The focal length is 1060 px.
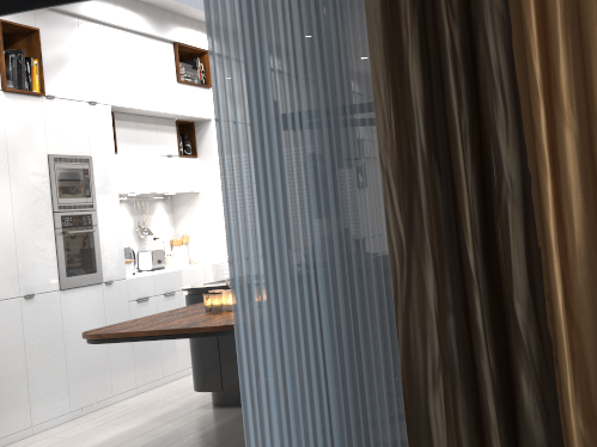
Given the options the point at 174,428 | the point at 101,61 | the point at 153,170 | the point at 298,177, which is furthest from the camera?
the point at 153,170

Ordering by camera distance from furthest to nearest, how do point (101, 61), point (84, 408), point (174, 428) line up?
1. point (101, 61)
2. point (84, 408)
3. point (174, 428)

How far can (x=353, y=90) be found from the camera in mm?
2999

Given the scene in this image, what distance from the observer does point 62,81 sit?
8124 millimetres

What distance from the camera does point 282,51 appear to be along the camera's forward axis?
9.97ft

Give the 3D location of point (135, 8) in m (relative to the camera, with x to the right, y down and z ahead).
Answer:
(-1.42, -1.87, 9.21)

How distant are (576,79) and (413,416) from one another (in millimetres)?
975

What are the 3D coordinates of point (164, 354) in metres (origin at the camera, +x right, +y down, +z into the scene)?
(-1.16, 1.13, 9.27)

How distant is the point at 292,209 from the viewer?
3.07m

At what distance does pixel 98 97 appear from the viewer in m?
8.60

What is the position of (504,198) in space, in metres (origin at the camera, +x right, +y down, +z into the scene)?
(0.54, -0.06, 2.77)

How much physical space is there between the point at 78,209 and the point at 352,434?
217 inches

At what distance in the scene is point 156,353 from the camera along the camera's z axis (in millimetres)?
9127

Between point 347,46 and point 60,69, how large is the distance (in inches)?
217

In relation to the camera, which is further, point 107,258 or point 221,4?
point 107,258

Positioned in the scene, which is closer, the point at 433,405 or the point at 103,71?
the point at 433,405

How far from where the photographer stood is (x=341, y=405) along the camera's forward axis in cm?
304

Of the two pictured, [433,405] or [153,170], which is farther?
[153,170]

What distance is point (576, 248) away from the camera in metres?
2.73

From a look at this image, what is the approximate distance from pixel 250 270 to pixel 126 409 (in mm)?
5278

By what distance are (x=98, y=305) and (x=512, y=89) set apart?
6.02 m

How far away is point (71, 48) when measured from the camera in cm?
827

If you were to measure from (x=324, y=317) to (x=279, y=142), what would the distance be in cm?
52
